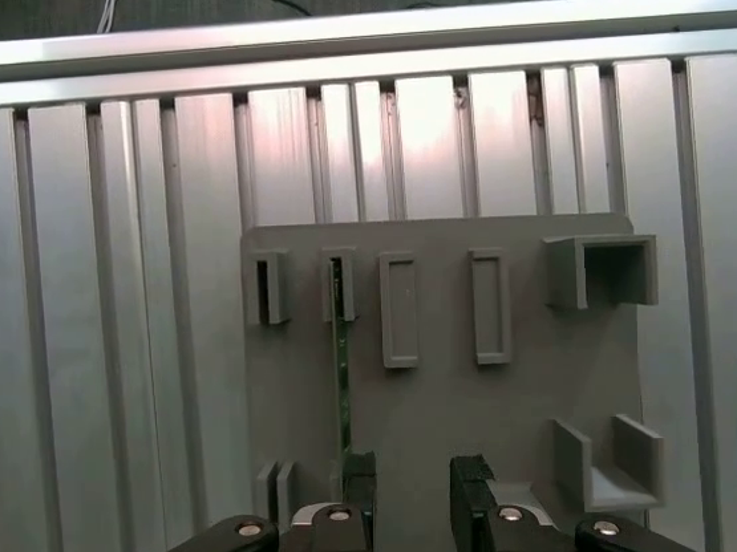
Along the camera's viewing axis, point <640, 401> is 10.8 in out.
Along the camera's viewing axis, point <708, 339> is 10.9 in out.
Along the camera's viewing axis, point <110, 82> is 11.1 in out.
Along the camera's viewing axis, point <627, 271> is 9.9 in out.
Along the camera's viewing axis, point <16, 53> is 11.1 in out.
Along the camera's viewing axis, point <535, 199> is 11.0 in out.
